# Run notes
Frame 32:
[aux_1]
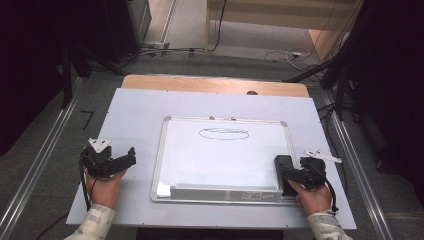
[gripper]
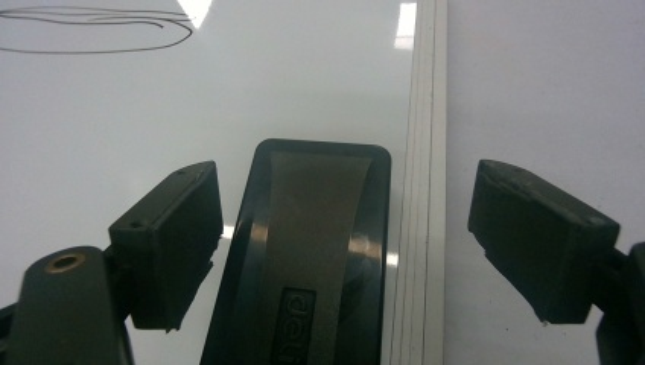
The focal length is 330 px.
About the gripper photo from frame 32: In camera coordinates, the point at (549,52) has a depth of 18.1 cm.
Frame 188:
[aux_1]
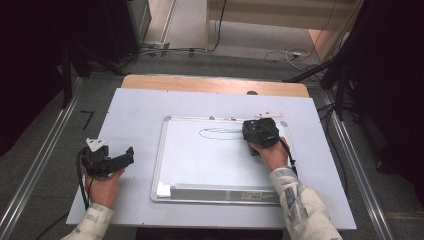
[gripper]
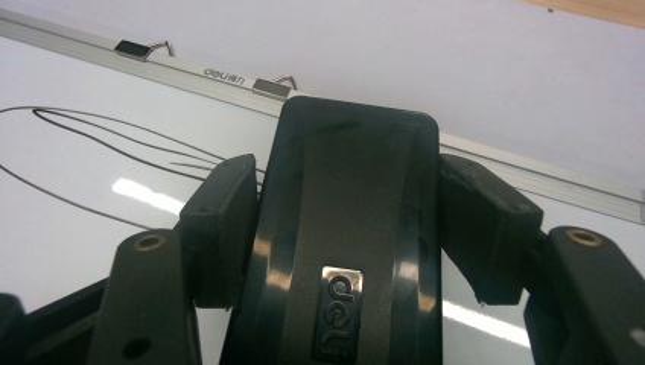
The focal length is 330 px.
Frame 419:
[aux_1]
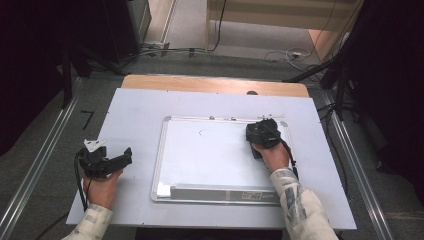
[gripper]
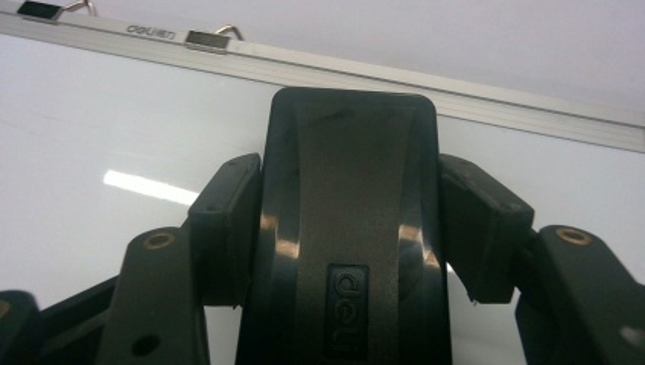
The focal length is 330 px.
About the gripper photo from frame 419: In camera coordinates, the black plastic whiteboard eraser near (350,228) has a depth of 8.1 cm.
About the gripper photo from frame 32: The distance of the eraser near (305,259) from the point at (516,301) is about 8.6 cm.
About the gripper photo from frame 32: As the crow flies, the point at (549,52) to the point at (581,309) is 16.5 cm.
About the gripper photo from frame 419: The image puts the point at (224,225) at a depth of 6.7 cm.
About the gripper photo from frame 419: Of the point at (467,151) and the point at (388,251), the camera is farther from the point at (467,151).
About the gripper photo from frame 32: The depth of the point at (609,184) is 14.4 cm.
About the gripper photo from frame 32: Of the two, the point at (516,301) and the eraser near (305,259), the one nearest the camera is the eraser near (305,259).
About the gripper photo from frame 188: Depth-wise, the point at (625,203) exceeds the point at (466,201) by 6.8 cm.
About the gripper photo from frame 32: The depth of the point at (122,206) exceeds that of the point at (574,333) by 3.5 cm.
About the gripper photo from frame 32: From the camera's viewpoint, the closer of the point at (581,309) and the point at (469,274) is the point at (581,309).
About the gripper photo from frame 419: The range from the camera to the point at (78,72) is 14.0 cm.
